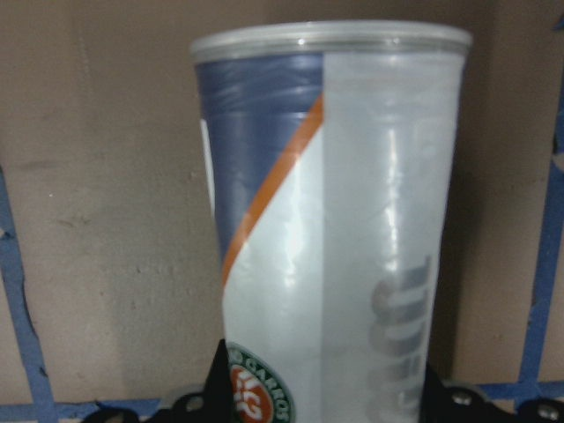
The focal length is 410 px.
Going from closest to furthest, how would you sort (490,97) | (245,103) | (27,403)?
(245,103) < (490,97) < (27,403)

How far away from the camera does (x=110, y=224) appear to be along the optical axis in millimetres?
173

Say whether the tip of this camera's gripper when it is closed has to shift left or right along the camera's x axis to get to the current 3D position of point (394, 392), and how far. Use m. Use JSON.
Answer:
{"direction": "right", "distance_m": 0.019}

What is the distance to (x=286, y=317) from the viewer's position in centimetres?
10.1

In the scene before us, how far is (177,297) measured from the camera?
7.20 inches

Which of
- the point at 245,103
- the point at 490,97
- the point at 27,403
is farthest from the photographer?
the point at 27,403

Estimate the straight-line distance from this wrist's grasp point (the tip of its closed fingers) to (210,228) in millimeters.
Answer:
69

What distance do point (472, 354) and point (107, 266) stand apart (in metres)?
0.175

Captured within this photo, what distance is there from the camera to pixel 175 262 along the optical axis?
178 millimetres

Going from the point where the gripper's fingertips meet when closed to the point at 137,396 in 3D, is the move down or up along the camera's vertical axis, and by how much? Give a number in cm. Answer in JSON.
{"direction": "down", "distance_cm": 3.0}

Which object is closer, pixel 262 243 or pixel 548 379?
pixel 262 243

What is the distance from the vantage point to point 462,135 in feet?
0.553

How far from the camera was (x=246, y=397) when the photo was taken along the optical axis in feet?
0.371

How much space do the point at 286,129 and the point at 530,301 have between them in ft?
0.540

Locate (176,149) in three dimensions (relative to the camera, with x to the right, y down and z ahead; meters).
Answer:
(-0.045, -0.024, 0.165)

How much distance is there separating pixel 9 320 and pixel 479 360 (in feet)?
0.726

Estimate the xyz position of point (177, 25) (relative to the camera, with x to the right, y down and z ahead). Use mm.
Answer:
(-41, -69, 153)

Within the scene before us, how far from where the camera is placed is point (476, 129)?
0.552 ft

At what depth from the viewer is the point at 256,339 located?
10.5cm

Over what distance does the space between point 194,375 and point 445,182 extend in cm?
9.5

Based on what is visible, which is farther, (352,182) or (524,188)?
(524,188)

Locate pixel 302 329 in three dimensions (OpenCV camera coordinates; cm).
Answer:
(0.4, 3.0, 10.2)

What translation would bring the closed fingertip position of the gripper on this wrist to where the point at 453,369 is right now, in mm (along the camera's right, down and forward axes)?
(70, 19, 39)

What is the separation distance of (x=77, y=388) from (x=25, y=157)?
0.111 metres

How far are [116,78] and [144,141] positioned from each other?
0.025m

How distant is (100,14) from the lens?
0.151 metres

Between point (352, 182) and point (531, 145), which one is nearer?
point (352, 182)
